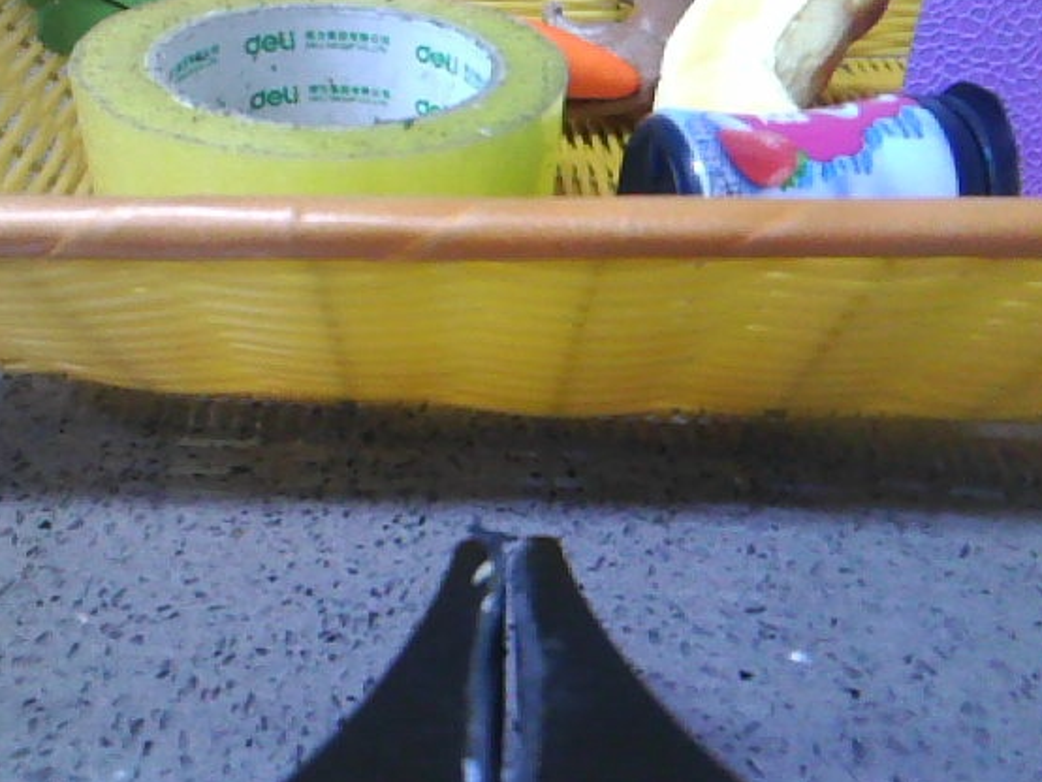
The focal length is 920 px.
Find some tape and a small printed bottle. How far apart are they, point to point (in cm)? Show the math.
Tape: at (290, 89), depth ≈ 25.4 cm
Small printed bottle: at (896, 145), depth ≈ 20.5 cm
Offset across the image ≈ 14.8 cm
Depth offset = 25.4 - 20.5 = 4.9 cm
Distance = sqrt(offset across the image^2 + depth offset^2) = sqrt(14.8^2 + 4.9^2) = 15.6 cm
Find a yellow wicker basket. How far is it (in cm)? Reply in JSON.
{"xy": [582, 301], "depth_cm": 15.4}
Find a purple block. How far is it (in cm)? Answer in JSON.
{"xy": [1009, 23], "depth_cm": 25.6}
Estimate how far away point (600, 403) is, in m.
0.194
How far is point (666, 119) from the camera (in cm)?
20.7
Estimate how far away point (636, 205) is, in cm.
13.8
